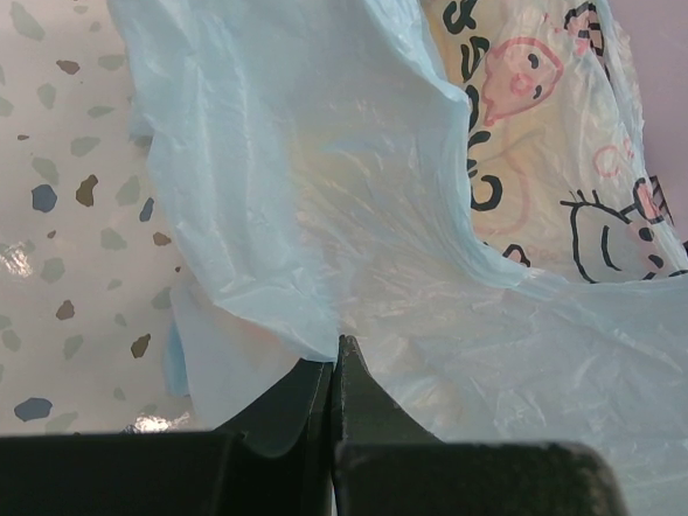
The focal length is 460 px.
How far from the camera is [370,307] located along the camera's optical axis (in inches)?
6.92

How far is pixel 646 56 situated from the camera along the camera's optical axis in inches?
26.90

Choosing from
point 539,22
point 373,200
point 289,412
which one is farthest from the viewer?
point 539,22

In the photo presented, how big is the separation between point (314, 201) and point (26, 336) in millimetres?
187

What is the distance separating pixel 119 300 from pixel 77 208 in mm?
58

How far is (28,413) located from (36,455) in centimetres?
26.2

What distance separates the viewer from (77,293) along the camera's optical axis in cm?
26.2

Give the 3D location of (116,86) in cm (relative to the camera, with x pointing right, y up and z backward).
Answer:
(-14.2, 10.7, -29.0)

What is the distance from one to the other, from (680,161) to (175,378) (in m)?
0.825

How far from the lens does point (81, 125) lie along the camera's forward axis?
27.6cm

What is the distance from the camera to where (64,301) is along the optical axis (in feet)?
0.848

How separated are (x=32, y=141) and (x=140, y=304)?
0.108 metres

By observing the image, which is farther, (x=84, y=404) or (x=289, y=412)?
(x=84, y=404)

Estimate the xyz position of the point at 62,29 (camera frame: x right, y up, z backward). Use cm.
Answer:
(-16.7, 13.6, -27.7)

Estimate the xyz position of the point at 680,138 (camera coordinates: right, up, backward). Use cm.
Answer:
(54.1, 19.2, -70.7)

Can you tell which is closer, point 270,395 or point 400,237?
point 270,395

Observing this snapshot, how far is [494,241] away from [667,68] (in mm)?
655

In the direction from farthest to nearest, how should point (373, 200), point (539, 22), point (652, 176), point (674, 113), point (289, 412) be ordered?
point (652, 176) → point (674, 113) → point (539, 22) → point (373, 200) → point (289, 412)

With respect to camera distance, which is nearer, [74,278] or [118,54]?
[74,278]

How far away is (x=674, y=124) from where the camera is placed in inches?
27.66

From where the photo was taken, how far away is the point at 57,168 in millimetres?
266

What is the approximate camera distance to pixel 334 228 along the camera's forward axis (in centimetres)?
17.2

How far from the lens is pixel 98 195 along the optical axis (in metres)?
0.276
